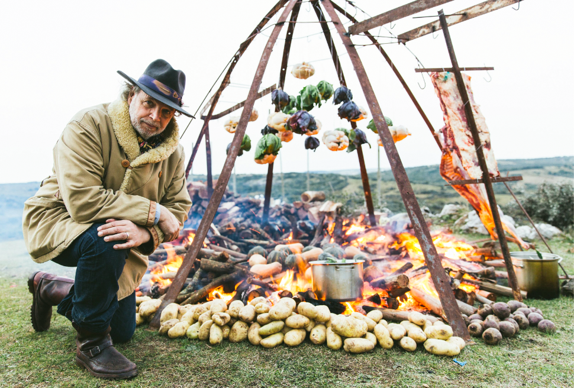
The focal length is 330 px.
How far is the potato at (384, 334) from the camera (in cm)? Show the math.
Edges: (377, 324), (389, 348)
Real size ≈ 22.0 cm
Size in pixels = √((389 − 377)² + (348 − 324)²) = 27 px
Depth = focal length × real size ÷ size in pixels = 330 × 22.0 ÷ 27 = 268.9 cm
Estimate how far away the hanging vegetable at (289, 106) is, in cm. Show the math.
Edges: (295, 97), (286, 113)
Real size ≈ 32.2 cm
Size in pixels = √((295 − 286)² + (113 − 97)²) = 18 px
Depth = focal length × real size ÷ size in pixels = 330 × 32.2 ÷ 18 = 590.3 cm
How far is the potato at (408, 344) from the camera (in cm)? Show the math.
Edges: (401, 338), (415, 349)
Real size ≈ 13.9 cm
Size in pixels = √((415 − 401)² + (349 − 338)²) = 18 px
Depth = focal length × real size ÷ size in pixels = 330 × 13.9 ÷ 18 = 254.8 cm
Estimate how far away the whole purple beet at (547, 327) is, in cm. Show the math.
Edges: (537, 326), (555, 326)
Real size ≈ 16.5 cm
Size in pixels = 555 − 537 = 18 px
Depth = focal length × real size ÷ size in pixels = 330 × 16.5 ÷ 18 = 302.5 cm
